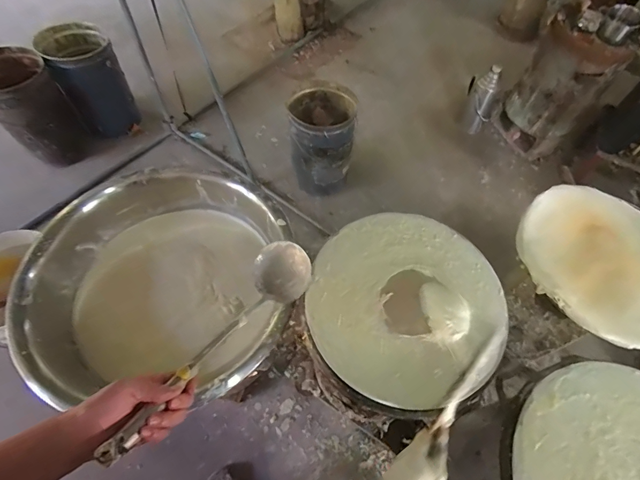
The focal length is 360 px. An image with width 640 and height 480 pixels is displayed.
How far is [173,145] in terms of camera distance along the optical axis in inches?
80.37

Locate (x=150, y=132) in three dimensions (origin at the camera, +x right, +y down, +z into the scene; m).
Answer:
(-0.898, -0.575, 2.031)

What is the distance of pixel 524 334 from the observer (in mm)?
974

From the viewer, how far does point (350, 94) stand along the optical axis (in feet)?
5.325

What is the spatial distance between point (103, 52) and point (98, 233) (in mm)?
1227

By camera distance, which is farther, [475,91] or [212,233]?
[475,91]

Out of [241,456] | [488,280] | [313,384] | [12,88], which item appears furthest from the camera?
[12,88]

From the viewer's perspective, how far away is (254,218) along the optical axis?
3.188 feet

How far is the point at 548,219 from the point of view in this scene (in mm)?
775

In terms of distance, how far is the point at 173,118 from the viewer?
2.080 meters

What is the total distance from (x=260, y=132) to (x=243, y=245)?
1.182m

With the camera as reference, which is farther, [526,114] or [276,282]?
[526,114]

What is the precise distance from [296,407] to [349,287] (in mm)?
847

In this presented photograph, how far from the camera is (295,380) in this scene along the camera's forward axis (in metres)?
1.103

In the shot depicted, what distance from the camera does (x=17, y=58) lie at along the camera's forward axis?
1707 mm

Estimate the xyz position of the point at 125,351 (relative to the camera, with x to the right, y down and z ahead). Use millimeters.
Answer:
(-427, 247, 842)

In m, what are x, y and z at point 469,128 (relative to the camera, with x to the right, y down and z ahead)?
(0.912, -0.672, 2.140)

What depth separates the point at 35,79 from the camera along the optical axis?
1.688 m

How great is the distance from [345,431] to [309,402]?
165mm

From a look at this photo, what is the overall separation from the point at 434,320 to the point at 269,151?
1.527m

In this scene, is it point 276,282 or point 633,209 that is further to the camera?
point 633,209

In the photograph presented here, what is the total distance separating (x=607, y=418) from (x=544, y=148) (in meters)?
1.705

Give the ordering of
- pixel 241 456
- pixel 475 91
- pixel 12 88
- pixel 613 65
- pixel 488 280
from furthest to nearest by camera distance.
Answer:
pixel 475 91 → pixel 12 88 → pixel 613 65 → pixel 241 456 → pixel 488 280
